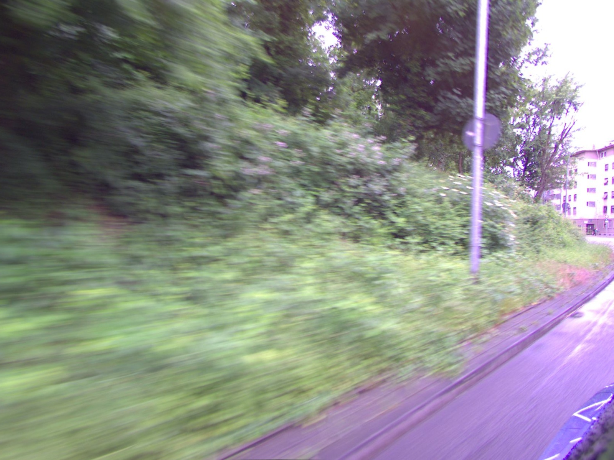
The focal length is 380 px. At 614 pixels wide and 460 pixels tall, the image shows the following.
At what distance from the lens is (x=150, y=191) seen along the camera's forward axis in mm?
5956

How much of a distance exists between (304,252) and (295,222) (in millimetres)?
2496

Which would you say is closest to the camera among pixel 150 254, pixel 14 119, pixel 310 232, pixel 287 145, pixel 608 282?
pixel 150 254

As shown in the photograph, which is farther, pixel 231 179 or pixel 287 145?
pixel 287 145

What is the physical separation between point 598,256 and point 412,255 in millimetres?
9946

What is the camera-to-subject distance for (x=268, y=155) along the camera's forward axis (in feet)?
27.3

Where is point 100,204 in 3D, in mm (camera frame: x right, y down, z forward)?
(-3232, -381, 5753)

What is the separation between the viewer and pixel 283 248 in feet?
18.9

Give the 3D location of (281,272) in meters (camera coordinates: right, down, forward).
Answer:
(-0.36, 0.57, 5.34)

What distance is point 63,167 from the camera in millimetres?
5646

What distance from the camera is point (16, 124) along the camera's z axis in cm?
517

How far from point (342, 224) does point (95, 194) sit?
14.9 feet

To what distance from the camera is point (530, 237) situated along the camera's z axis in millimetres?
13515

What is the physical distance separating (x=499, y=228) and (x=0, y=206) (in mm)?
9981

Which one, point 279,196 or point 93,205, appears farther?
point 279,196

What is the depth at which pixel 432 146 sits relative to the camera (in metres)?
36.7

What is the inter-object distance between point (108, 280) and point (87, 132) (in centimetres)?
325

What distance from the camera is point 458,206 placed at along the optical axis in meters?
10.1

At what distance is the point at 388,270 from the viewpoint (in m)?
5.62

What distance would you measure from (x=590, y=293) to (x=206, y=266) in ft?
28.2

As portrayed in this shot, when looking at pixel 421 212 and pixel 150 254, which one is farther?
pixel 421 212

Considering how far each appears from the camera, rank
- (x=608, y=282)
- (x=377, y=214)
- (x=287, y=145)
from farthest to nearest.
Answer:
1. (x=608, y=282)
2. (x=377, y=214)
3. (x=287, y=145)

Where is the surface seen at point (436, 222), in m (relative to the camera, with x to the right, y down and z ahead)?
(3.11, -0.17, 9.43)
